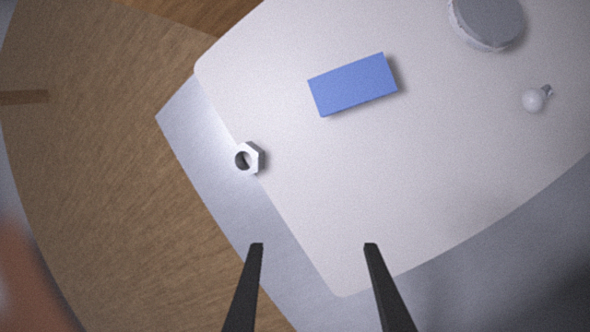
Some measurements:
**how far away is the nut @ column 239, row 161 from the block @ column 352, row 85
(Unit: m) Digits only.**
0.165

**Camera-to-nut @ column 239, row 161 range, in m? Digits only.**
0.341

**Is the bulb @ column 536, row 98 more remote from the camera than point column 106, row 287? Yes or no?**
No

**I need to know which of point column 399, row 61 and point column 95, row 49 is farther from the camera.**
point column 95, row 49

**Length of the straight line joining the bulb @ column 536, row 98 and point column 292, row 221, in m? Digits only.**
0.321

**What's the camera depth reading for the block @ column 352, row 85, in m? Digits only.**
0.271

**Is it point column 156, row 257 or point column 292, row 221 that's closer to the camera?**
point column 292, row 221

